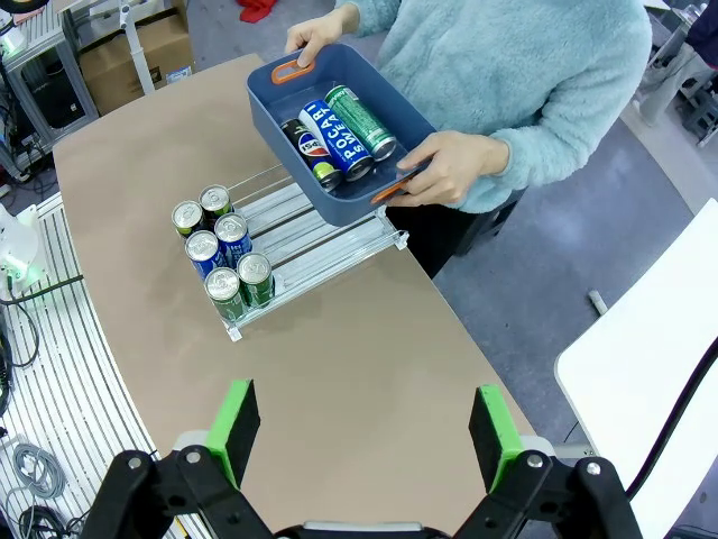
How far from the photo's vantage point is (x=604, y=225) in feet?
6.816

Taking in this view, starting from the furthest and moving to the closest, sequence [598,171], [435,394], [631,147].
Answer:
1. [631,147]
2. [598,171]
3. [435,394]

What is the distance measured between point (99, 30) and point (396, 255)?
83.79 inches

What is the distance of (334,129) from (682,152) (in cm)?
356.1

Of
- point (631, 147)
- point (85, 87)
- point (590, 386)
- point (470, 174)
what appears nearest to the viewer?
point (470, 174)

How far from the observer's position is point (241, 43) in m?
2.143

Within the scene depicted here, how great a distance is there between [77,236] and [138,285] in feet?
0.652

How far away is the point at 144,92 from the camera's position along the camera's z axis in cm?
176.4

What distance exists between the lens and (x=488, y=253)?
6.176ft

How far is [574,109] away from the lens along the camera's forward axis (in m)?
0.526

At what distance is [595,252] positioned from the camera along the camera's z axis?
1.989 meters

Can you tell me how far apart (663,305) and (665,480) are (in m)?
0.458

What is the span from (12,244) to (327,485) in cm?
87.2

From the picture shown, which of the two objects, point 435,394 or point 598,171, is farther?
point 598,171

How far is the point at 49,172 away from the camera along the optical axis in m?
1.637

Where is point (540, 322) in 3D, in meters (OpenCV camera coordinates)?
(0.870, 0.215, 1.791)

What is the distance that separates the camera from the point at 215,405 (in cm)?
63.7

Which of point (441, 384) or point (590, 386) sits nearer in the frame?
point (441, 384)

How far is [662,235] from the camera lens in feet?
7.034

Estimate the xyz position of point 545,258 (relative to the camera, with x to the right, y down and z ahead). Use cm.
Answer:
(96.3, -9.7, 192.0)

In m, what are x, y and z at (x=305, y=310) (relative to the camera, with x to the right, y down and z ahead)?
(-0.093, 0.059, 0.719)

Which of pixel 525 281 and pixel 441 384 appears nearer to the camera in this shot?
pixel 441 384

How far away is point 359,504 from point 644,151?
10.432ft
